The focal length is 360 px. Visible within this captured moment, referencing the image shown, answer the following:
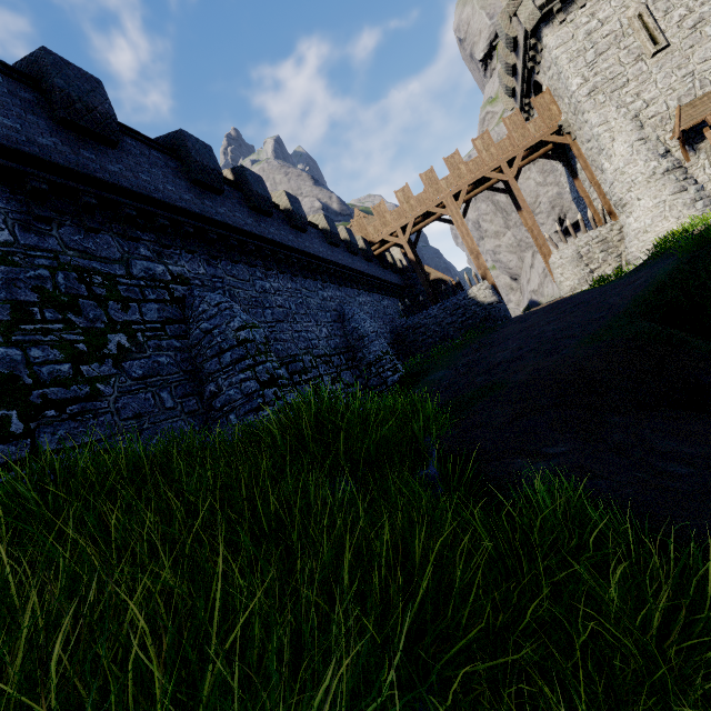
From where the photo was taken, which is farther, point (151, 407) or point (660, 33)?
point (660, 33)

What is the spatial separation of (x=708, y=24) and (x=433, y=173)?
1429 cm

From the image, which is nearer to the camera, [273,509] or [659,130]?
[273,509]

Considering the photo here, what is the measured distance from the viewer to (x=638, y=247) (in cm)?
1895

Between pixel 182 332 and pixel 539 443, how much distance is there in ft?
29.0

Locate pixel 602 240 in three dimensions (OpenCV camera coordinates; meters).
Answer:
(14.82, -6.89, 21.31)

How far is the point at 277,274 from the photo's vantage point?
15.4 m

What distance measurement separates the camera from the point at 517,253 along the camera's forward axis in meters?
57.9

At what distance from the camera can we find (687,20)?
17219mm

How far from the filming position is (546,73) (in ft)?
70.9

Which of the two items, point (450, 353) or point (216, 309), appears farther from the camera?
point (450, 353)

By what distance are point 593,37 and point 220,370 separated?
25253mm

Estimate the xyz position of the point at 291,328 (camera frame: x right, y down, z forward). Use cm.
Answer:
(-262, -111, 1455)

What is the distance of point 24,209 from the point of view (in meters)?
7.44

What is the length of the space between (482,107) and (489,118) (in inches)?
153

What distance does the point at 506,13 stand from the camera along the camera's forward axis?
21672mm

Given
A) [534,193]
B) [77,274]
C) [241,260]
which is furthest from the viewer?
[534,193]

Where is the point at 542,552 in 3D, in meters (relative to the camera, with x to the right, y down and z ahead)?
(1.41, 1.48, 2.67)

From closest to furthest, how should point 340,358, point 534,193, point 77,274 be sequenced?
point 77,274 → point 340,358 → point 534,193

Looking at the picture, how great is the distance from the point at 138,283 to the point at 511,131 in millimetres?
24709

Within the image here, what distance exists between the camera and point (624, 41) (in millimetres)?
18188

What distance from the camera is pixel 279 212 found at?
17.1m

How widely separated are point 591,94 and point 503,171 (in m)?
5.73
